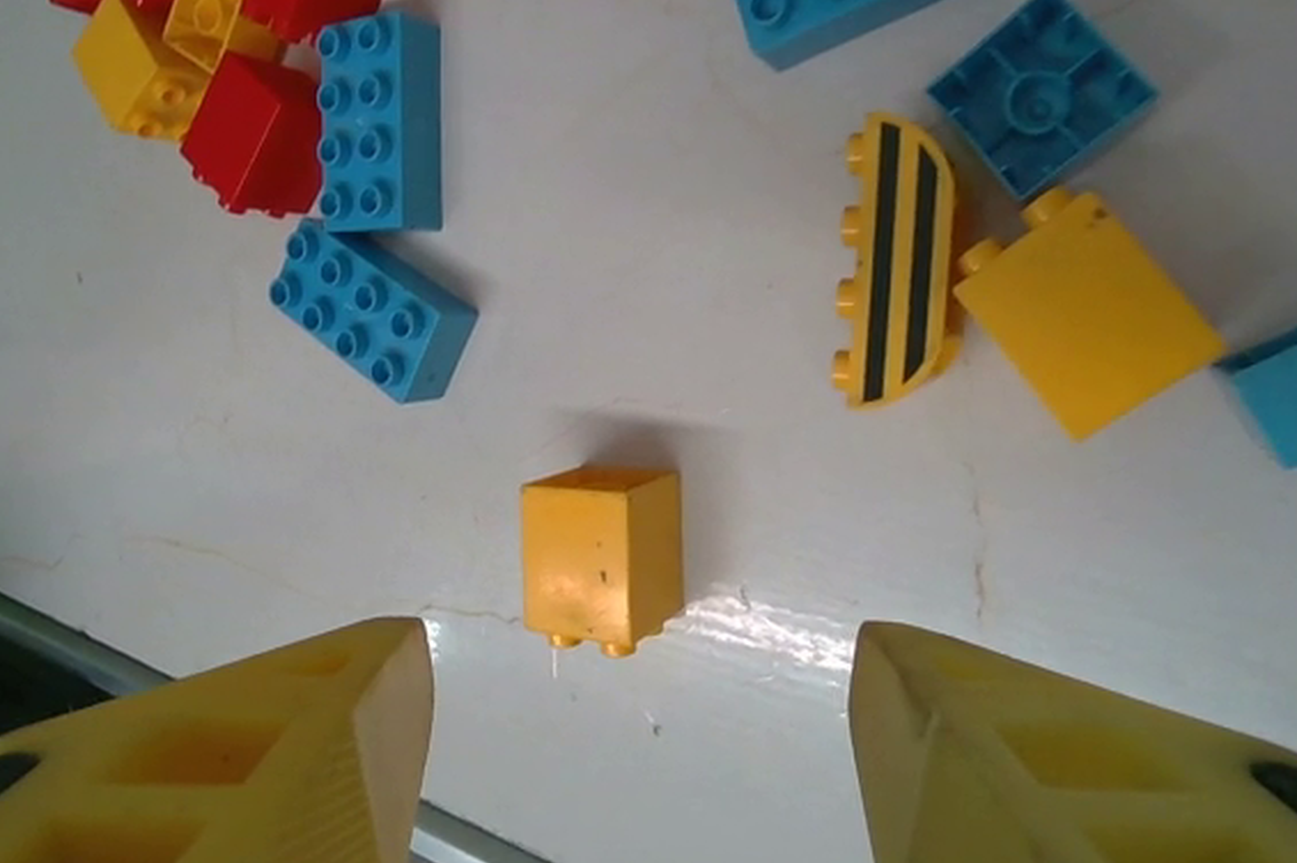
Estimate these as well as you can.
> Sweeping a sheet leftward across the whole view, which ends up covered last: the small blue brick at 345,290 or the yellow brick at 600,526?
the small blue brick
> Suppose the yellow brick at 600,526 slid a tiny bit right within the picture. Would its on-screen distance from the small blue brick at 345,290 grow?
yes
